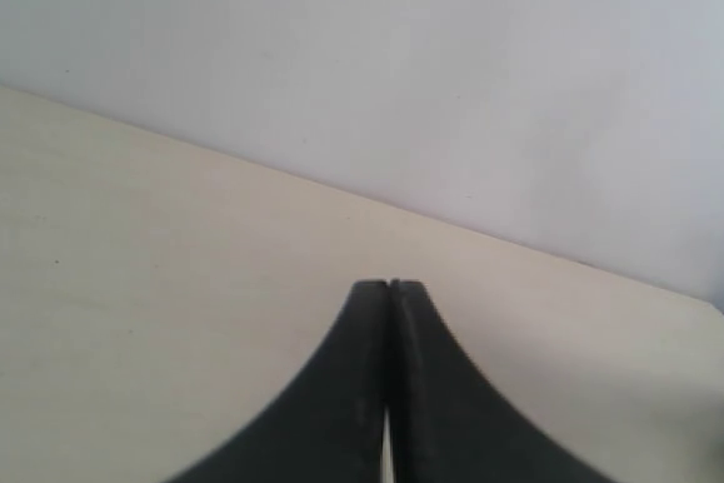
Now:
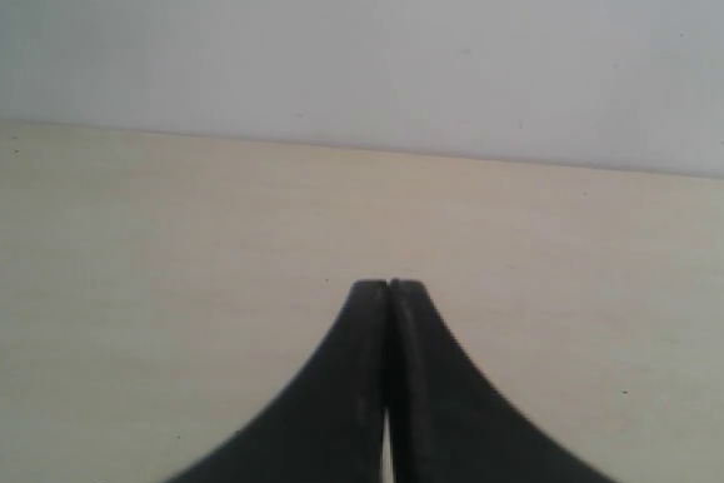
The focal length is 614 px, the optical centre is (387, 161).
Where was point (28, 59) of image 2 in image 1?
out of view
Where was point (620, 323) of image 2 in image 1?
hidden
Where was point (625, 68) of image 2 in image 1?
[407, 111]
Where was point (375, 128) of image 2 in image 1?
[153, 106]
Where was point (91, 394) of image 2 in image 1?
out of view
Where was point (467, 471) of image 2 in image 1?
on the gripper
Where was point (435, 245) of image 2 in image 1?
[190, 243]
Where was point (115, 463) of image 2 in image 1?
out of view
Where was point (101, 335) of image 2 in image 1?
out of view
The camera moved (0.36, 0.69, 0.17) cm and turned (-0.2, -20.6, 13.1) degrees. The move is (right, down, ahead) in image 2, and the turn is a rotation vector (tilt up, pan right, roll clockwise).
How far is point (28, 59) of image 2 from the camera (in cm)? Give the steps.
In image 1: out of view, so can't triangulate
Estimated depth ≈ 64.8 cm
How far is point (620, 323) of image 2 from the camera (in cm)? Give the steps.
In image 1: hidden, so can't triangulate
Estimated depth ≈ 47.6 cm
